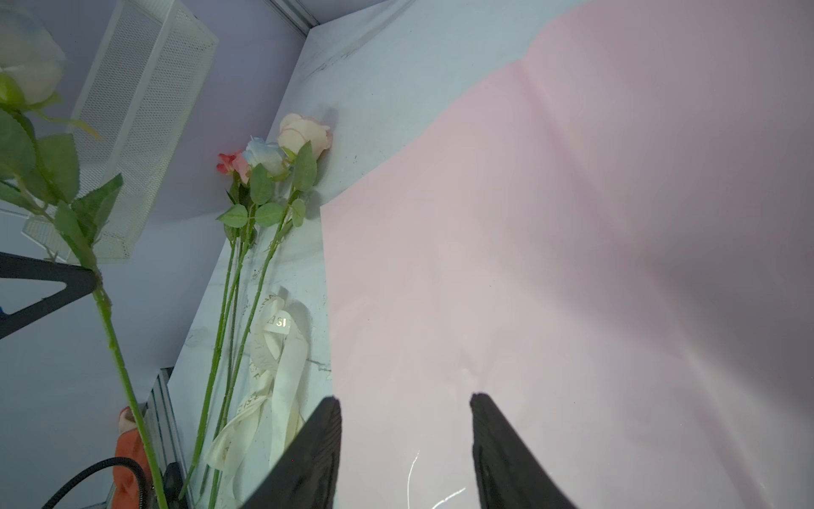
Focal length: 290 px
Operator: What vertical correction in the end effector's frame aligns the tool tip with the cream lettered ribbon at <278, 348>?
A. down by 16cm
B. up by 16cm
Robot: A. down by 16cm
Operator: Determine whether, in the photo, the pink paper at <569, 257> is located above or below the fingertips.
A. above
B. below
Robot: A. above
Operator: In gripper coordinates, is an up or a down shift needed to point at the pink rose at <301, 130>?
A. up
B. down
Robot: A. up
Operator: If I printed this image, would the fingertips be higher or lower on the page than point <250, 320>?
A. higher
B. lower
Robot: B. lower
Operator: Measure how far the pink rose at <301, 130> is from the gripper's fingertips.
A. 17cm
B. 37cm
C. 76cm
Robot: B. 37cm
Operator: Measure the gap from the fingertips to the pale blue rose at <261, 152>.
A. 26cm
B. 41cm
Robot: B. 41cm
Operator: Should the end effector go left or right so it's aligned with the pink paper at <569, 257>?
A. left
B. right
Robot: B. right
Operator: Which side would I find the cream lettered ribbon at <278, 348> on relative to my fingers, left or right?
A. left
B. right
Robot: A. left
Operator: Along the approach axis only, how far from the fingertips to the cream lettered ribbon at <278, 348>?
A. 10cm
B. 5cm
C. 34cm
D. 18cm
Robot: D. 18cm
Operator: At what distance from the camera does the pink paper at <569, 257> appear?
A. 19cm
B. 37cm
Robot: A. 19cm
